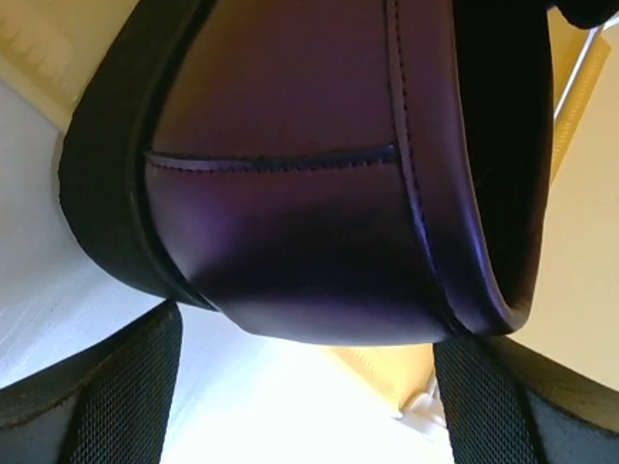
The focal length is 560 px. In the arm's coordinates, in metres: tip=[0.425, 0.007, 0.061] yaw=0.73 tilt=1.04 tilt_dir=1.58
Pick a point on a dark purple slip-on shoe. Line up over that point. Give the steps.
Dark purple slip-on shoe: at (300, 110)
Spot straight below the gripper: (190, 280)
Gap right in the image ~ -0.032 m (as if seen from straight overhead; perspective puts the point's pixel right of the landing spot)
Gap up in the image ~ 0.050 m
Image right, in the arm's axes = (cos(yaw), sin(yaw)) = (cos(0.73), sin(0.73)) = (0.745, 0.667)
Image up, in the arm's axes = (-sin(yaw), cos(yaw)) = (-0.667, 0.745)
Move = gap right * image right + gap up * image up = -0.032 * (0.745, 0.667) + 0.050 * (-0.667, 0.745) = (-0.057, 0.016) m
Goal = tip + move = (0.425, 0.007) + (-0.057, 0.016) = (0.368, 0.023) m
Distance to move = sqrt((-0.057)**2 + 0.016**2) = 0.059 m
Already lined up (within 0.02 m)? 0.059 >= 0.02, so no
